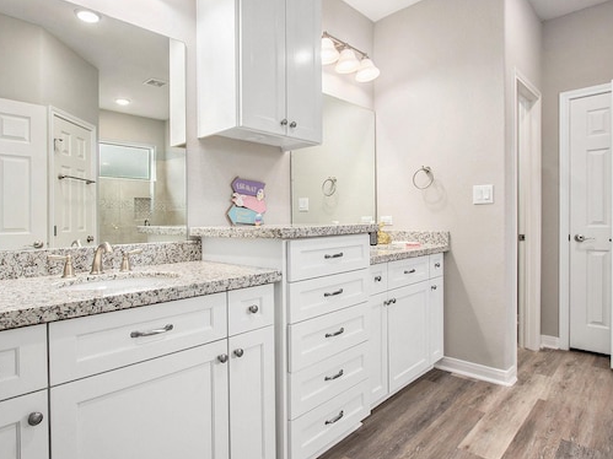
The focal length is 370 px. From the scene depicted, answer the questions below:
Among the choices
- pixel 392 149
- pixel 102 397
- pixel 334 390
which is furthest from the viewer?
pixel 392 149

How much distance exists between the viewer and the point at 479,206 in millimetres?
2477

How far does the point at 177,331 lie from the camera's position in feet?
3.78

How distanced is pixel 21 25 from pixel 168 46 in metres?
0.60

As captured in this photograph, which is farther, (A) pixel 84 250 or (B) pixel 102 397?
(A) pixel 84 250

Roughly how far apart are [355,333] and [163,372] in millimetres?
923

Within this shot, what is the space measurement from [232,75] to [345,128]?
1.28 meters

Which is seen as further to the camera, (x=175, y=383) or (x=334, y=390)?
(x=334, y=390)

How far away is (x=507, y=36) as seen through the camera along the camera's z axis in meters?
2.40

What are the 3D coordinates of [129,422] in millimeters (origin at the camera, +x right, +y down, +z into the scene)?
(-500, 545, 1051)

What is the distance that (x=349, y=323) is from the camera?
5.67 feet

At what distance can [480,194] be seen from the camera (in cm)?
246

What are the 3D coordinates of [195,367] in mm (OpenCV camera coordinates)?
(-356, 443, 1197)

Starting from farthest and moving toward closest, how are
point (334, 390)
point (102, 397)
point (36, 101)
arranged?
point (334, 390), point (36, 101), point (102, 397)

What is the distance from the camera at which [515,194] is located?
2.50 m

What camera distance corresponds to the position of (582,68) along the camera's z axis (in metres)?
2.92

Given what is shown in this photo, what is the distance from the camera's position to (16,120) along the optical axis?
1.32m

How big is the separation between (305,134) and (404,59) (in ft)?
4.52

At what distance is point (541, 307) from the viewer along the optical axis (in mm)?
3153

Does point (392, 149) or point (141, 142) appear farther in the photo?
point (392, 149)

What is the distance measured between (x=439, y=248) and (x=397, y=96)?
124cm

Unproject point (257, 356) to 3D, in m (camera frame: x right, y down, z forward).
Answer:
(-0.18, 0.47, 1.39)

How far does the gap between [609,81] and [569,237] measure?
1.20m
